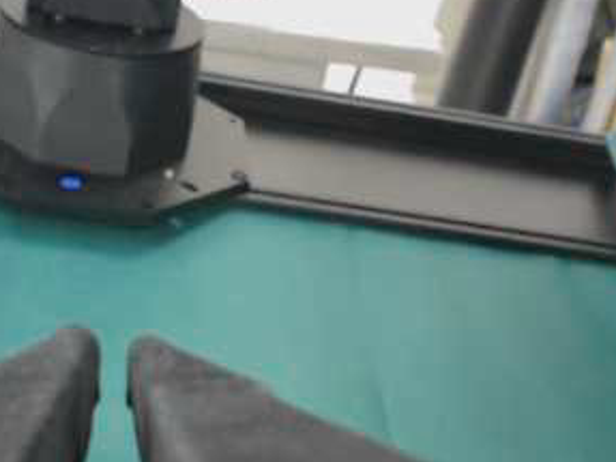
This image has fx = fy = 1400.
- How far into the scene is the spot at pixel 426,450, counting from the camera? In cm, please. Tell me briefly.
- Maybe 10.8 cm.
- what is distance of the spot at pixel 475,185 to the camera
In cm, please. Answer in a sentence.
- I'd say 95.6 cm.
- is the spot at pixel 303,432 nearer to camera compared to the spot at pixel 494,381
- yes
